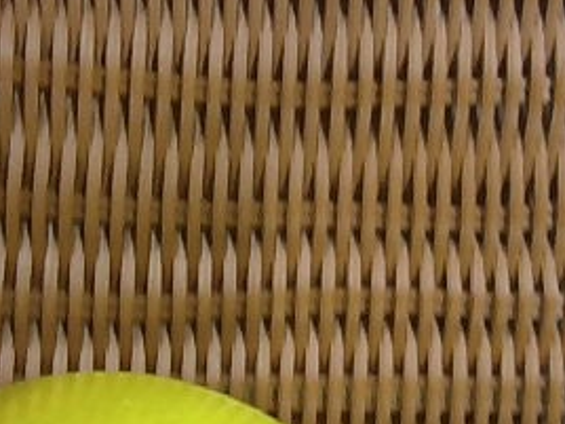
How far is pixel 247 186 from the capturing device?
0.207 m

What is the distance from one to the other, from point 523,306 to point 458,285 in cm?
1.5

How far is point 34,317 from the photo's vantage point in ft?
0.681

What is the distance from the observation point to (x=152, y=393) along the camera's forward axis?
5.58 inches

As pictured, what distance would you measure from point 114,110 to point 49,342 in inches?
1.96

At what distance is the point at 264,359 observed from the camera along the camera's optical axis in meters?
0.208

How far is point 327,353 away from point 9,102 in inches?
3.33

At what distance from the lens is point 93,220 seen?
0.205 m

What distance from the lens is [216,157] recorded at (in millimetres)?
208

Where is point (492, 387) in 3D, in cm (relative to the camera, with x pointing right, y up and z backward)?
(4.5, -3.8, -21.1)

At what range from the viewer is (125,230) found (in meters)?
0.210

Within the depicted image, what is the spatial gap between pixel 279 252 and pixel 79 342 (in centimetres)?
4.6

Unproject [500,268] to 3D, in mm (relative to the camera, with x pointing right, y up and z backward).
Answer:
(47, -12, -211)

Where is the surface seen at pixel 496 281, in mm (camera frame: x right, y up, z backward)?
(46, -15, -211)

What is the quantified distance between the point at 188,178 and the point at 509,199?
0.069 m

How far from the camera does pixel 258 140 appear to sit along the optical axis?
207 millimetres

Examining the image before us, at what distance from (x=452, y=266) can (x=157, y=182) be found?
0.217ft

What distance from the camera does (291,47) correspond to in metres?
0.207
